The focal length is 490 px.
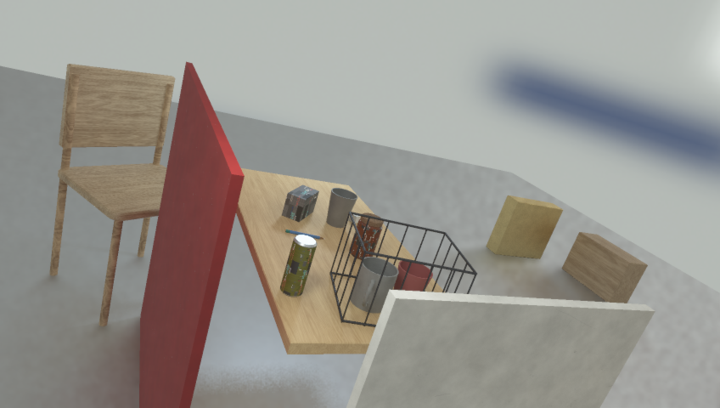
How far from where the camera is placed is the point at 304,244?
1.063 meters

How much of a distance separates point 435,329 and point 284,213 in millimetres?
917

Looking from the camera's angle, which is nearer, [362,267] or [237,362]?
[362,267]

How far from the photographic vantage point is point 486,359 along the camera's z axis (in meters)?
0.740

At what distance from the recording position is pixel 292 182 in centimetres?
183.7

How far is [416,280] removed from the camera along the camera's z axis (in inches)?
46.18

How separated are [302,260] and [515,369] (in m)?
0.492

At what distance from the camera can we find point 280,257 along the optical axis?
1262mm

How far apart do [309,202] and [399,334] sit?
928mm

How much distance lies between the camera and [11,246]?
2084 millimetres

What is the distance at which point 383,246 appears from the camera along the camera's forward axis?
60.14 inches

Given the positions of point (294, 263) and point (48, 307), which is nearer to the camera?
point (294, 263)

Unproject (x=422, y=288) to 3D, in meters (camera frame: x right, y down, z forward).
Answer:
(0.150, 0.203, 1.191)

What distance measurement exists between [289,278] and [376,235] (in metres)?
0.355

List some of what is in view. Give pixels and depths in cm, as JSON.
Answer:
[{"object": "can", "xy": [298, 265], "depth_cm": 107.6}, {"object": "box", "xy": [300, 203], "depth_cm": 149.1}, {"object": "cup", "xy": [340, 206], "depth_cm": 152.6}, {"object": "mug", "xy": [370, 284], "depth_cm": 109.6}]

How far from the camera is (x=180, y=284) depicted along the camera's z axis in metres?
1.090

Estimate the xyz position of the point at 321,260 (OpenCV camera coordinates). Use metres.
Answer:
(-0.103, 0.150, 1.317)

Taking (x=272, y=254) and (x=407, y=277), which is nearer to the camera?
(x=407, y=277)
